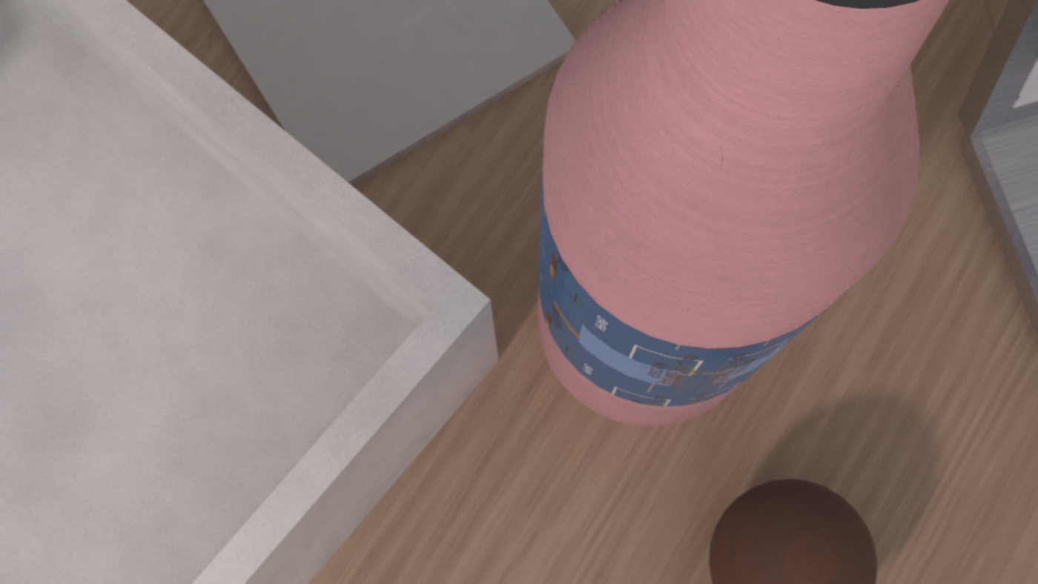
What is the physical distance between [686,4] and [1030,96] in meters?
0.21

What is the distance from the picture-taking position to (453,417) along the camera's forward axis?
32.2 cm

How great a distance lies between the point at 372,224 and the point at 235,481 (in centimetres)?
9.7

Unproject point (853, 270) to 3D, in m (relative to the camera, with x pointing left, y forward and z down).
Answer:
(-0.051, 0.185, -0.003)

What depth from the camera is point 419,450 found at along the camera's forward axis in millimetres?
316

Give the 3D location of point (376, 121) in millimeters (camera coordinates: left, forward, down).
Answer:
(40, 337, -47)

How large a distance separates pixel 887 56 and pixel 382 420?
14.4 centimetres

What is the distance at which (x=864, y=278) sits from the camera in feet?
1.08

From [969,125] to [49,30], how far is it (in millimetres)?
258

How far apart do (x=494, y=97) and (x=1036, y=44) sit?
140 millimetres

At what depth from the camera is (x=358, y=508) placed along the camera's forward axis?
0.973 feet

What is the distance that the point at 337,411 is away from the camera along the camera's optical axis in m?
0.32

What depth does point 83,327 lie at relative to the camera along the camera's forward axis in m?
0.33

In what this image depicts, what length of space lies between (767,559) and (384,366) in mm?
100

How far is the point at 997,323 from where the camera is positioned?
0.33 m

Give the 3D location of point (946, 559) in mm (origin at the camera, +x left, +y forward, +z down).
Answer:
(-111, 313, 69)

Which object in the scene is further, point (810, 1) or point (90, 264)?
point (90, 264)

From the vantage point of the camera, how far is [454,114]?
1.105 ft

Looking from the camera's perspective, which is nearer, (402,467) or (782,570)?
(782,570)

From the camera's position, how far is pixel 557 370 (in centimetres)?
31.5

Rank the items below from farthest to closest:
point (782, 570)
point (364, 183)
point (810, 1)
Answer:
point (364, 183) > point (782, 570) > point (810, 1)

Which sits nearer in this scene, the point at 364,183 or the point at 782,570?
the point at 782,570

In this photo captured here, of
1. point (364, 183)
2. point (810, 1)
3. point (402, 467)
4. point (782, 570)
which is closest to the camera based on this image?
point (810, 1)
